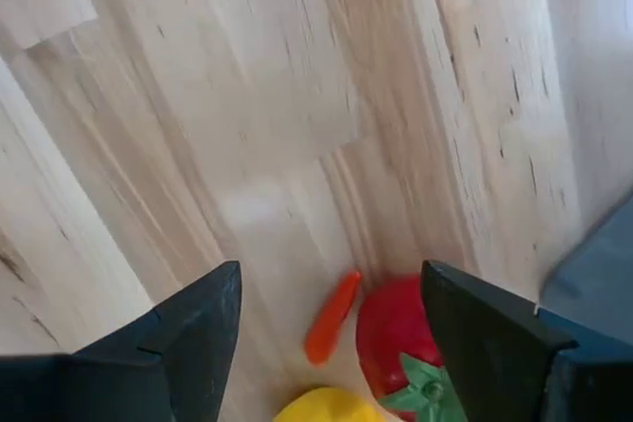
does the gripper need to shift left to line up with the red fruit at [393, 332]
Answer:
No.
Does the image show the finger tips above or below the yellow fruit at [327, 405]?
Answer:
Above.
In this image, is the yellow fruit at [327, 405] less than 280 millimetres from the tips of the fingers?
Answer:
Yes.
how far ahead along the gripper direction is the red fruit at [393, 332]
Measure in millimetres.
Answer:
34 millimetres.
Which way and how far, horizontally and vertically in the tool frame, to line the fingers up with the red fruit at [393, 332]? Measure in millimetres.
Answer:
Right: 27 millimetres / down: 46 millimetres.
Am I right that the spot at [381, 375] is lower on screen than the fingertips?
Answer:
Yes.
